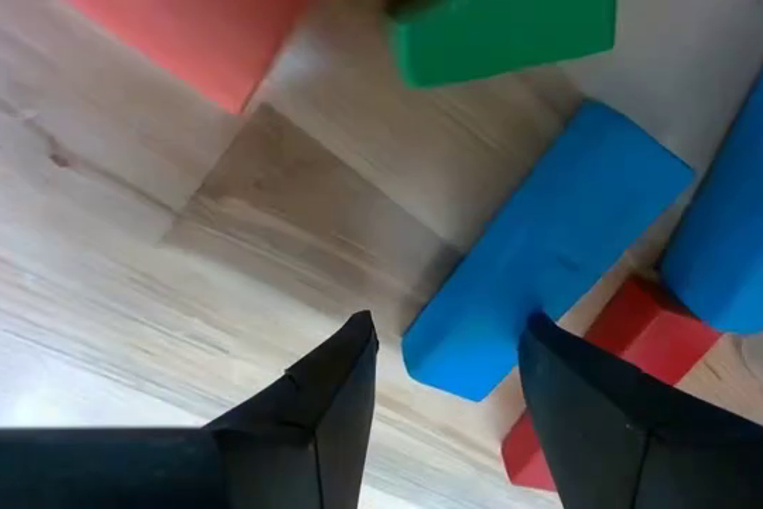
> Can you work out the 3D position of the blue bar relative to the camera? Please use x right, y down, z forward and give the numbers in millimetres.
(34, -4, 103)
